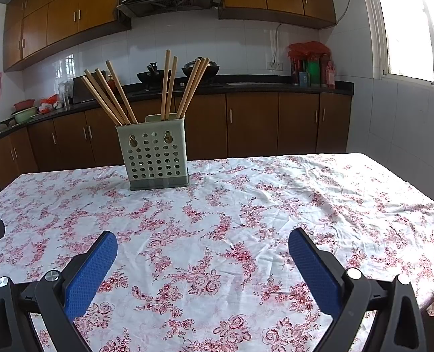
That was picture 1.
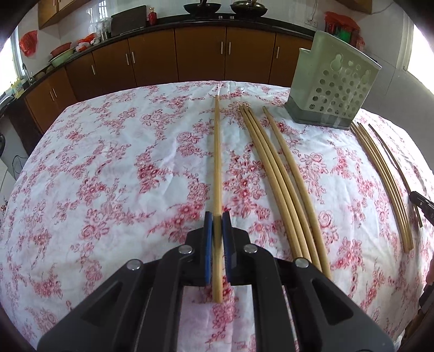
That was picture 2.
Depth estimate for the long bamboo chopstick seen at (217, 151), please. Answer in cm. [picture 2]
I'd say 17.0 cm.
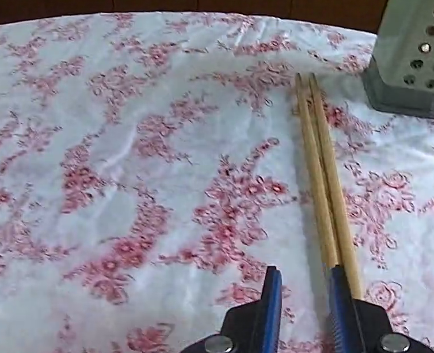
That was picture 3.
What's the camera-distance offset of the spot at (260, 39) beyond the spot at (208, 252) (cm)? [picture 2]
The gap is 82.3 cm.
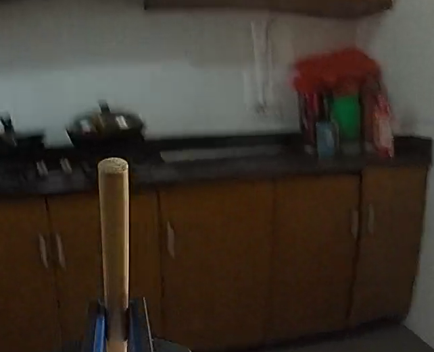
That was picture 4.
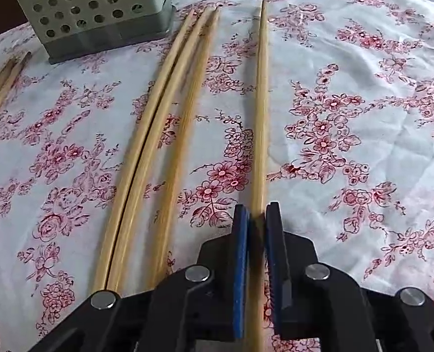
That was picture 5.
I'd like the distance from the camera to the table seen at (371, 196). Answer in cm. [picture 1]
Roughly 35.4 cm from the viewpoint.
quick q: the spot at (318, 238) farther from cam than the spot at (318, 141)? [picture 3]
No.
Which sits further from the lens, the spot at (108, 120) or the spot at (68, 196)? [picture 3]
The spot at (108, 120), it's more distant.
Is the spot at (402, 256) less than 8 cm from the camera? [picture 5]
No.
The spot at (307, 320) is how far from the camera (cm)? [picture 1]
About 16.4 cm.
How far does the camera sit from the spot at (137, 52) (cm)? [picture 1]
Close to 167.8 cm.
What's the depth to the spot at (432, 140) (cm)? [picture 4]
Roughly 164.4 cm.
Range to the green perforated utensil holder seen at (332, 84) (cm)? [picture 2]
The green perforated utensil holder seen at (332, 84) sits about 15.8 cm away.
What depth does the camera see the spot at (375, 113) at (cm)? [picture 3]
Its depth is about 23.9 cm.
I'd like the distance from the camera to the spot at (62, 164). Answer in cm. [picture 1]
The camera is 153.6 cm from the spot at (62, 164).
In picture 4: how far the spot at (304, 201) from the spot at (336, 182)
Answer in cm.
Just about 15.2 cm.
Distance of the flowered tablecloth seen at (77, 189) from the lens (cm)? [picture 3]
Estimated at 19.6 cm.
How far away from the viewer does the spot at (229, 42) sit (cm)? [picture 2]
Roughly 92.9 cm.
